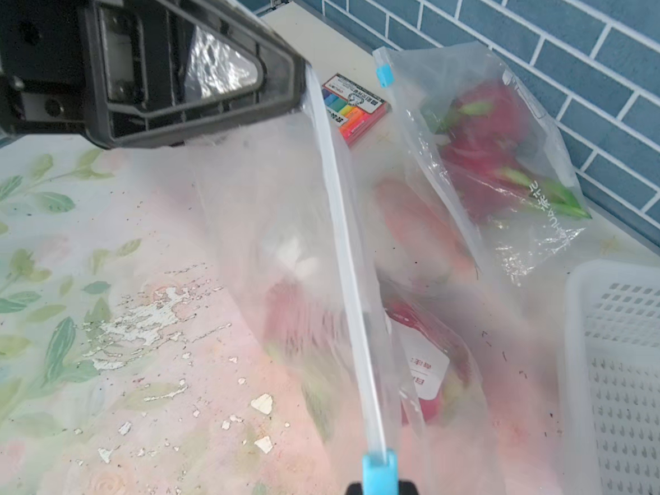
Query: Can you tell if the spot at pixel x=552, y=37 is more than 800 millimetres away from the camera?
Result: Nope.
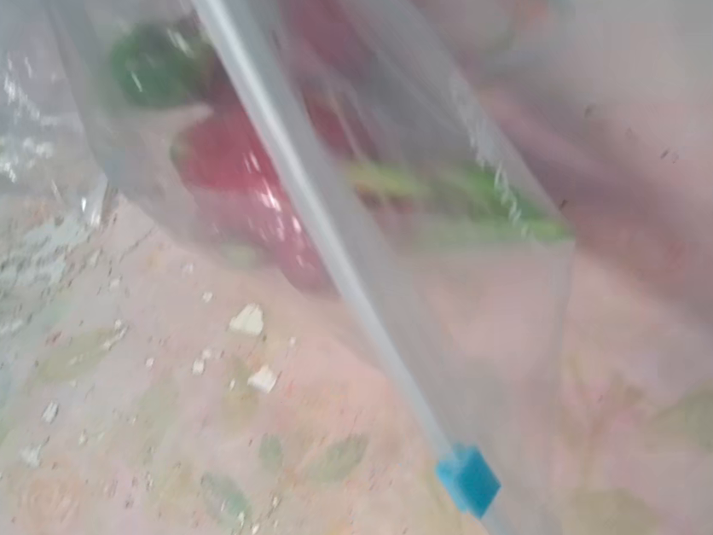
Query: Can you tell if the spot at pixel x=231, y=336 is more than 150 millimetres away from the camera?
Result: Yep.
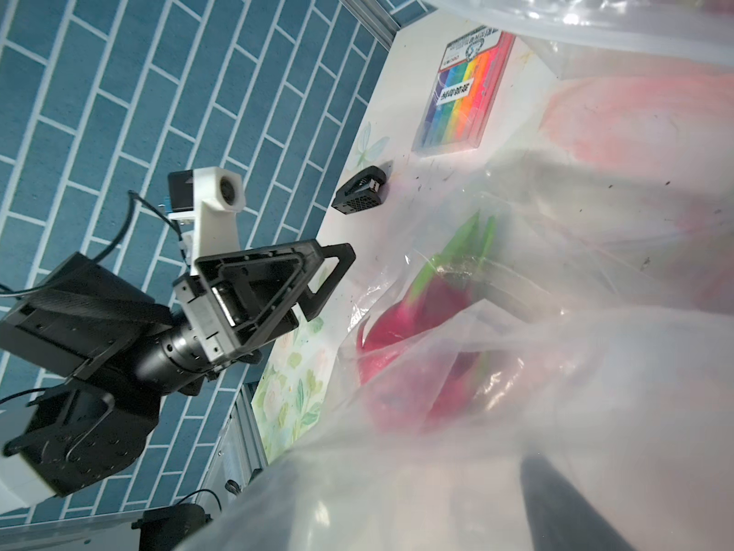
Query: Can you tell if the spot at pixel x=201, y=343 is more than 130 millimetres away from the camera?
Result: Yep.
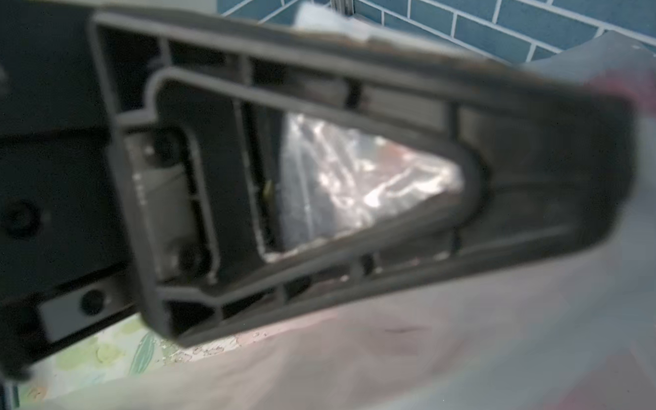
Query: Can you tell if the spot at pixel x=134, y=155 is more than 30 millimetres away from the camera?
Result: Yep.
